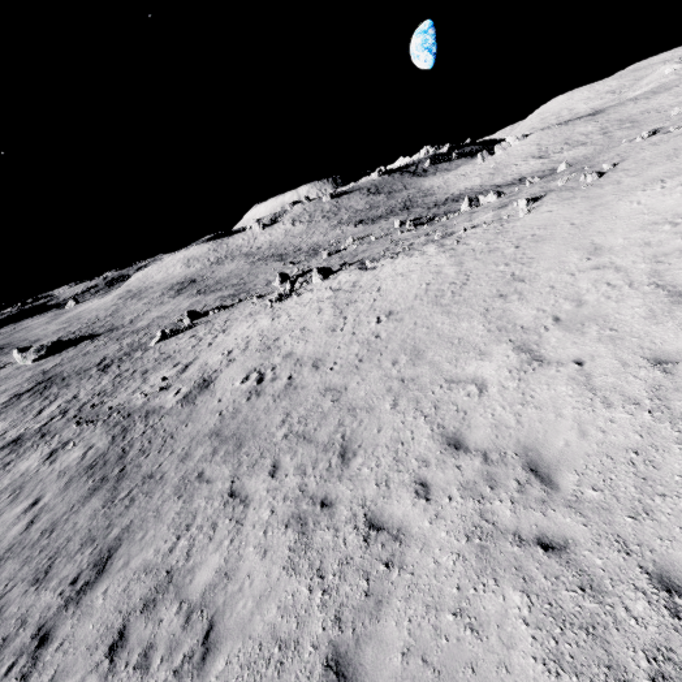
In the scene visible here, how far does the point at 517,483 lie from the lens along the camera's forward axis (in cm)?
671

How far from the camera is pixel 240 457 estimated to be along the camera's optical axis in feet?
37.7

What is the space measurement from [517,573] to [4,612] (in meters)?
10.8

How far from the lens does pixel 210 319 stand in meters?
41.3

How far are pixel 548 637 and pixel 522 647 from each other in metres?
0.31

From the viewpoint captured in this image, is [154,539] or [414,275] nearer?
[154,539]

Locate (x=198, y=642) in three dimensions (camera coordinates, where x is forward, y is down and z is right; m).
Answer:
(6.77, 4.71, -2.23)

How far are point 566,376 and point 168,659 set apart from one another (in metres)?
8.46

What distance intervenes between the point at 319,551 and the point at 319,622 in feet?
4.13

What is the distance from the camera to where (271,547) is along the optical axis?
793 cm

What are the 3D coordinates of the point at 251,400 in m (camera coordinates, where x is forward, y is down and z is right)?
(14.83, 2.07, -3.13)

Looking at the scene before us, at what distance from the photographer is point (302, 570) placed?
7127 mm

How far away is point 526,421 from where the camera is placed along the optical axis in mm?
7796

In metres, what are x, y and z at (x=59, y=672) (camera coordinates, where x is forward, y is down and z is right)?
(7.36, 5.59, -4.76)

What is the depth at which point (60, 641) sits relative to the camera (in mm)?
8006

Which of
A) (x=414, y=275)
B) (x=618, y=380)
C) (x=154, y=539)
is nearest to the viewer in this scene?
(x=618, y=380)

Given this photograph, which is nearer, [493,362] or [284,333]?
[493,362]

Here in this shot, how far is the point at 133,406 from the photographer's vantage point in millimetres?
20724

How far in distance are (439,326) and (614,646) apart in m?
9.43

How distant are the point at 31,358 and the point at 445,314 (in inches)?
2706

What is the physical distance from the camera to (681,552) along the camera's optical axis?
4856 millimetres

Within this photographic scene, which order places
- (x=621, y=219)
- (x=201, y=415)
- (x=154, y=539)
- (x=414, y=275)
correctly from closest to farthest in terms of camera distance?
(x=154, y=539)
(x=621, y=219)
(x=201, y=415)
(x=414, y=275)

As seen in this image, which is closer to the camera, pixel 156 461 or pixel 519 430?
pixel 519 430
